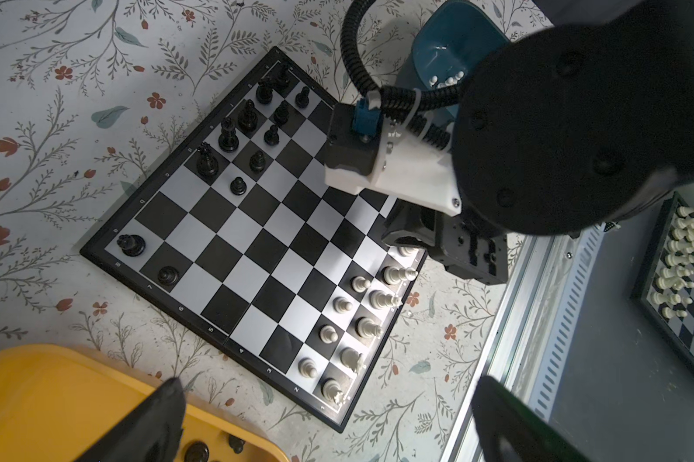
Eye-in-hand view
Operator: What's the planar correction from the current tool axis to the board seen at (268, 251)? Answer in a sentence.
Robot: Go 0.057 m to the left and 0.068 m down.
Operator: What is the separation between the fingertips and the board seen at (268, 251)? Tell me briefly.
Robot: approx 0.214 m
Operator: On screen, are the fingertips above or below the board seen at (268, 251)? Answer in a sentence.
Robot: The fingertips appear below the board seen at (268, 251) in the image.
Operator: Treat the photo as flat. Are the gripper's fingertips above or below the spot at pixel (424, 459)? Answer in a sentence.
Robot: The gripper's fingertips appear above the spot at pixel (424, 459) in the photo.
